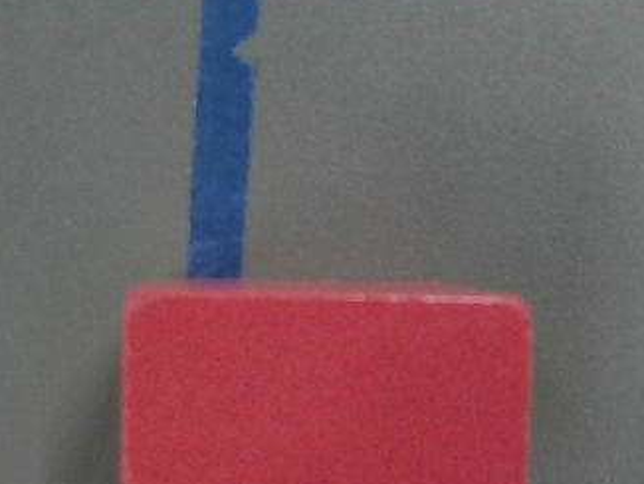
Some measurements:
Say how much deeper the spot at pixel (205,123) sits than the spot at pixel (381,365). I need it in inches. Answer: 1.8 inches.
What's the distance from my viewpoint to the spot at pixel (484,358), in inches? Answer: 4.6 inches.
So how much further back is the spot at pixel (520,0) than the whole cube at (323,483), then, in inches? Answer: 2.0 inches.
